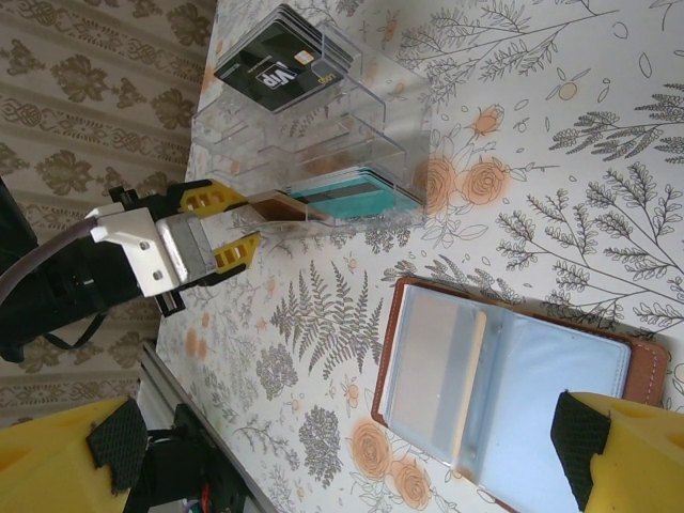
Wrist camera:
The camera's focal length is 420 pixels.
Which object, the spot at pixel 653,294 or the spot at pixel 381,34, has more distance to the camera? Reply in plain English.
Of the spot at pixel 653,294 and the spot at pixel 381,34, the one sitting further away is the spot at pixel 381,34.
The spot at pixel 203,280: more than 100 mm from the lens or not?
Yes.
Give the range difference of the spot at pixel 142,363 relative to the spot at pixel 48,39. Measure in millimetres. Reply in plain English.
Taking the spot at pixel 48,39 as the reference, the spot at pixel 142,363 is farther away by 153 mm.
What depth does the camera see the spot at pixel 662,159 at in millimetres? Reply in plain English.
Measured from the camera, the spot at pixel 662,159 is 187 mm away.
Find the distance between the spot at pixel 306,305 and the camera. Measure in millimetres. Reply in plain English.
The camera is separated from the spot at pixel 306,305 by 382 mm.
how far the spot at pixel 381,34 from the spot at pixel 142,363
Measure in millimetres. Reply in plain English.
The direct distance between the spot at pixel 381,34 and the spot at pixel 142,363 works out to 670 mm.
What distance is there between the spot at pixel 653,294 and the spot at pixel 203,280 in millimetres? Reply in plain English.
In the real scene, the spot at pixel 653,294 and the spot at pixel 203,280 are separated by 283 mm, point to point.
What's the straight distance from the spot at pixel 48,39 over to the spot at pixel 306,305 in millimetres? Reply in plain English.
The direct distance between the spot at pixel 48,39 and the spot at pixel 306,305 works out to 560 mm.
